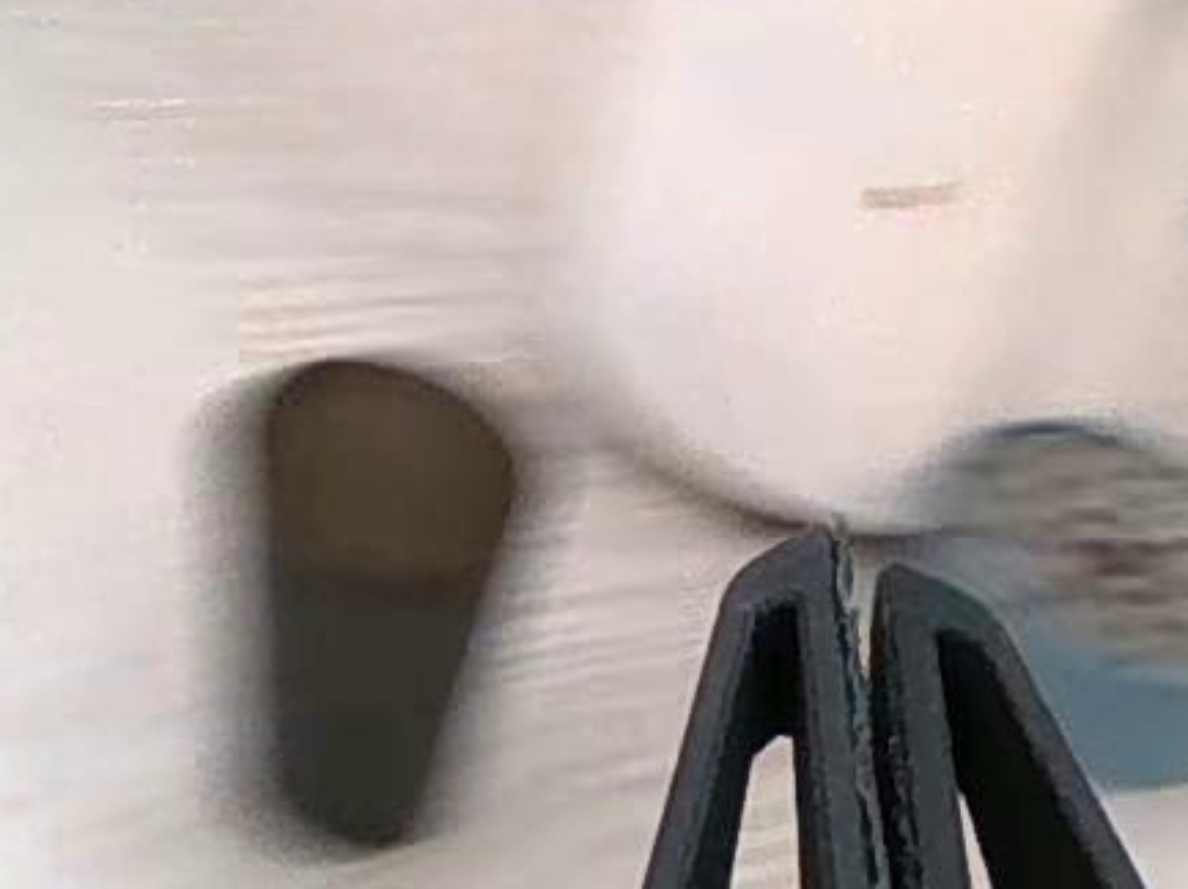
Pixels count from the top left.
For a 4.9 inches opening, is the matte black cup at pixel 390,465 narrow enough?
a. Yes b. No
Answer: a.
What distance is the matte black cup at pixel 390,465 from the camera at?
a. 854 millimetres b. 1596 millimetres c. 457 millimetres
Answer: c.
